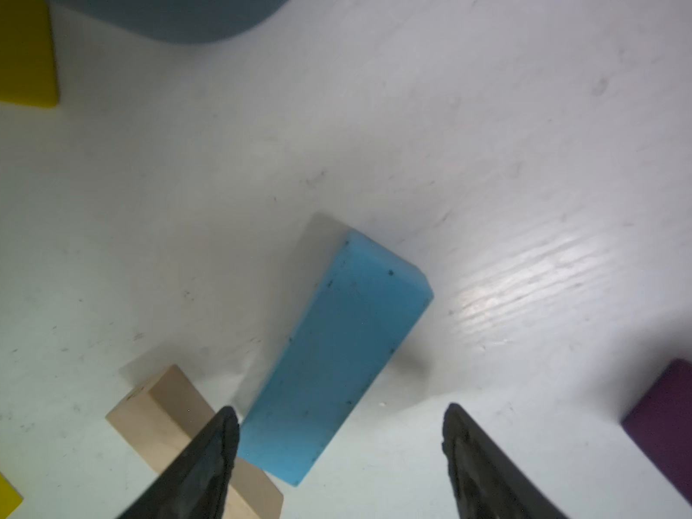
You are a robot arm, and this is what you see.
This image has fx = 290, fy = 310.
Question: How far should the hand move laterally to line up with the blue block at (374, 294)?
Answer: Right 0.9 centimeters

